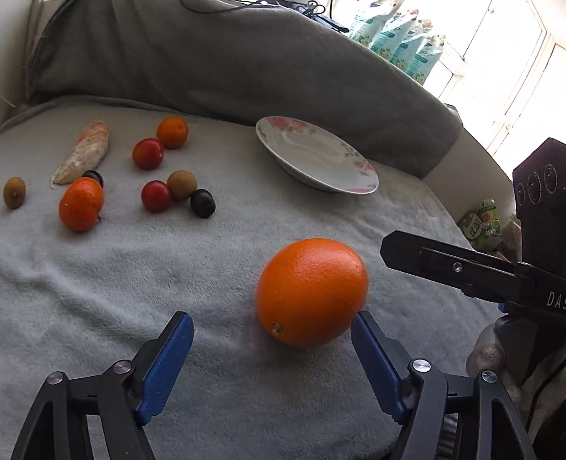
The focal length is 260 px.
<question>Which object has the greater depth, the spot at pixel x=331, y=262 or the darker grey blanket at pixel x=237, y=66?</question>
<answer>darker grey blanket at pixel x=237, y=66</answer>
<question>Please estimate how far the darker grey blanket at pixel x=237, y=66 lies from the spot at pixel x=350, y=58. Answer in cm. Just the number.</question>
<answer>17.2</answer>
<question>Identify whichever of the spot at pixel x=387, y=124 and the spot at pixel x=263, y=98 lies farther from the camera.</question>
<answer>spot at pixel x=387, y=124</answer>
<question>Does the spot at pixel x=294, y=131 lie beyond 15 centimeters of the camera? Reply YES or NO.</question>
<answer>YES</answer>
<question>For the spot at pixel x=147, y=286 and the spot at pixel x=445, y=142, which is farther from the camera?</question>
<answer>spot at pixel x=445, y=142</answer>
